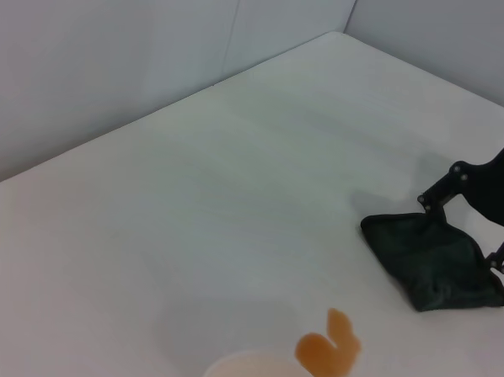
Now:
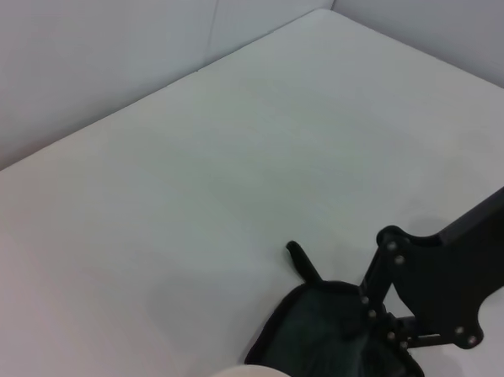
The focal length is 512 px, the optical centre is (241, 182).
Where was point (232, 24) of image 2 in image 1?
[247, 43]
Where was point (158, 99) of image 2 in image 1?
[175, 111]
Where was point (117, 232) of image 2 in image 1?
[132, 233]
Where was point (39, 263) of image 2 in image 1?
[57, 258]
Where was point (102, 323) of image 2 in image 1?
[115, 316]
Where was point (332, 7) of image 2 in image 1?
[344, 31]
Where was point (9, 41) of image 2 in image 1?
[39, 49]
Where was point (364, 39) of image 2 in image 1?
[375, 61]
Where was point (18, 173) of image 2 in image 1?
[41, 175]
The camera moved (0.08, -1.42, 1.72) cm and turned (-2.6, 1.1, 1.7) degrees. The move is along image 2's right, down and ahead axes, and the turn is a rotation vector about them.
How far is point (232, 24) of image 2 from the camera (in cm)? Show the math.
In image 1: (247, 43)
Lens distortion: small
With the camera's turn undone = (247, 43) rotated by (2.6, -1.1, -1.7) degrees = (233, 18)
Shift in y = 18 - 24 = -6 px, too small to triangulate
Depth ~ 65.0 cm
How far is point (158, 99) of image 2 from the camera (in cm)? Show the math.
In image 1: (175, 111)
Lens distortion: small
With the camera's turn undone = (175, 111) rotated by (2.6, -1.1, -1.7) degrees = (162, 89)
Shift in y = 89 - 99 = -10 px
Pixels from centre = 89 - 182 = -93 px
Depth = (focal length * move down - pixels from centre * move ahead) / shift = (512 * (-1.42) - (-93) * 1.72) / (-10) = (-727.04 - (-159.96)) / (-10) = -567.08 / (-10) = 56.7 cm
